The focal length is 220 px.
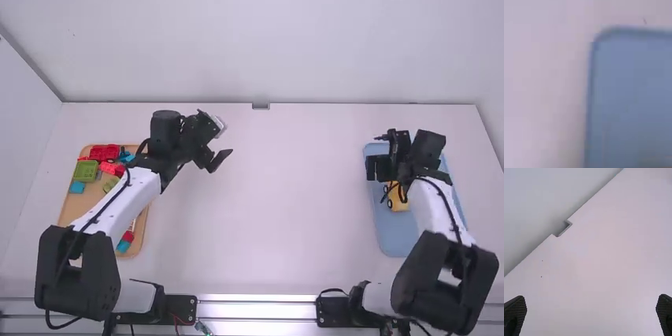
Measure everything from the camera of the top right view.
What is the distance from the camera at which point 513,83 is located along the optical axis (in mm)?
239

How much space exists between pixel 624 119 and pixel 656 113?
0.034 metres

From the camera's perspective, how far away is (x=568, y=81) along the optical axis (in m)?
0.241

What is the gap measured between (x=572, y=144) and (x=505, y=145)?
0.225ft

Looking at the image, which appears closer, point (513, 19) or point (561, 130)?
point (561, 130)

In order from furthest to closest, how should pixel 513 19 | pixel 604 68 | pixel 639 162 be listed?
pixel 513 19 > pixel 604 68 > pixel 639 162

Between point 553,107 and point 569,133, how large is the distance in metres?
0.032

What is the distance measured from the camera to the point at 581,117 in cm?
23.0

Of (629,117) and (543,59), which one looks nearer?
(629,117)

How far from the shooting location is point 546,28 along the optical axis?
0.845 feet

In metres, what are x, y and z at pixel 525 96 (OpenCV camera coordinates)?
(-0.067, 0.013, 0.235)

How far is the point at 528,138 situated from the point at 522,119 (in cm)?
2.1

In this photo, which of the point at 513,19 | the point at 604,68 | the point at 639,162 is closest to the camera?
the point at 639,162

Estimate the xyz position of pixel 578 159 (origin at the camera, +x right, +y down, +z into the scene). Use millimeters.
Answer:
(-10, 77, 219)

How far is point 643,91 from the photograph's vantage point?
235 mm

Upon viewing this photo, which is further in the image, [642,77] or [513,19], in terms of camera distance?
[513,19]

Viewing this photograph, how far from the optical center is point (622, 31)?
252mm

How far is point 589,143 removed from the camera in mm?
220

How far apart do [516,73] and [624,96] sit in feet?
0.394

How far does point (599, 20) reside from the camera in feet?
0.860

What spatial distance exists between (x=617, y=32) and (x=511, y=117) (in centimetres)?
14.8

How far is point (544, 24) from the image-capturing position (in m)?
0.259

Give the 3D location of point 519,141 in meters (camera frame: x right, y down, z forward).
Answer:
(-0.070, 0.059, 0.222)
